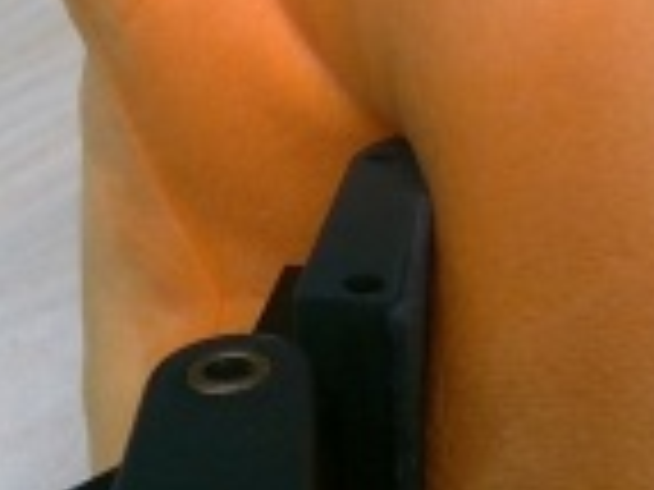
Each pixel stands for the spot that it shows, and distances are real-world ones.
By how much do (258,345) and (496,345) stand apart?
2.1 centimetres

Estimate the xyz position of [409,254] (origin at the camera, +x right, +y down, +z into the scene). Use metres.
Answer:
(0.007, 0.001, 0.080)

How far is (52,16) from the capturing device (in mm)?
237

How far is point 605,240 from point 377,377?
22 mm

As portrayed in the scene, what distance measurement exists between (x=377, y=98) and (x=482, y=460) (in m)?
0.037

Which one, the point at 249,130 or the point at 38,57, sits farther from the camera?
the point at 38,57

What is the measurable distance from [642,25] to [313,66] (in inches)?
1.46

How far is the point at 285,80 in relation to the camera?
0.346 feet

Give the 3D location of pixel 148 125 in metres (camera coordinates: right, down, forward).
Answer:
(-0.019, -0.013, 0.114)

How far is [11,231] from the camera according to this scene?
21.4 centimetres

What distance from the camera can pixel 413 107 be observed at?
92 mm

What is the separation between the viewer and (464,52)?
3.41 inches

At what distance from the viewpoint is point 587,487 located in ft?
0.264

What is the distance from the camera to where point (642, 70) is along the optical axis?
0.263 feet

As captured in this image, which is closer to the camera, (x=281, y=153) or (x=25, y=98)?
(x=281, y=153)

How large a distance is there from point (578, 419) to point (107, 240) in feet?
0.218

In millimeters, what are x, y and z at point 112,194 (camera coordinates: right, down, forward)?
(-24, -6, 123)

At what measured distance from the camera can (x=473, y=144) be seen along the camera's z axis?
0.281ft

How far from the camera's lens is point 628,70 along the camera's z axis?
0.264 feet

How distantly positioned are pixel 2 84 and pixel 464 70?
167 mm
